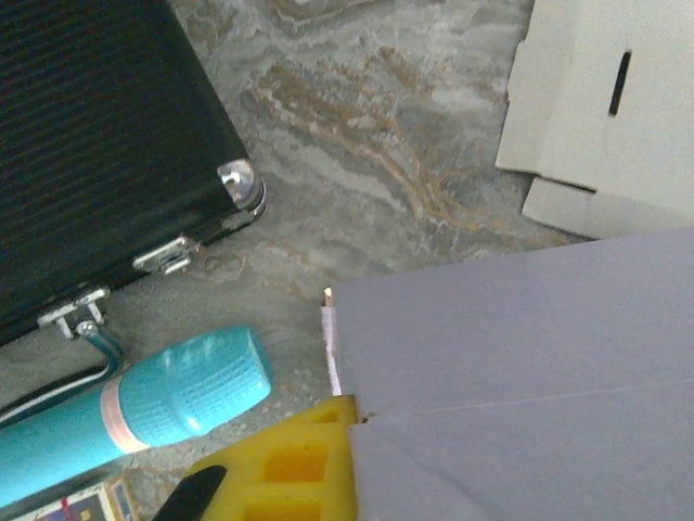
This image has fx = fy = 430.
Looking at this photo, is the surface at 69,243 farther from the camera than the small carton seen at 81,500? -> No.
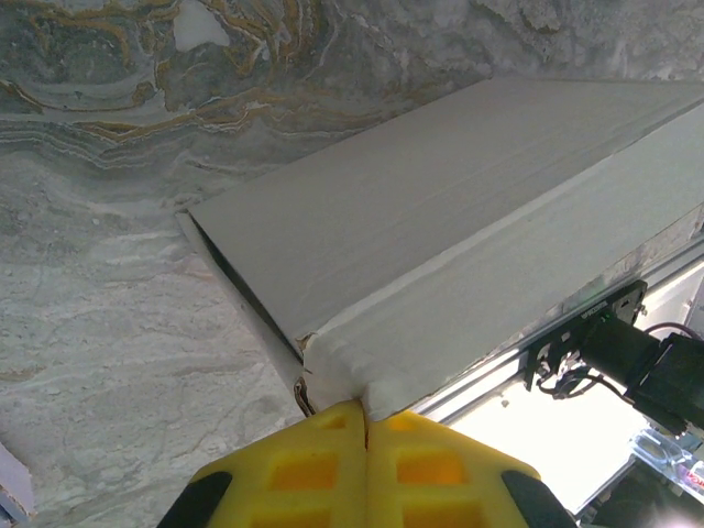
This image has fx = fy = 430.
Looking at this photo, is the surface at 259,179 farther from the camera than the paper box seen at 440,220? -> Yes.
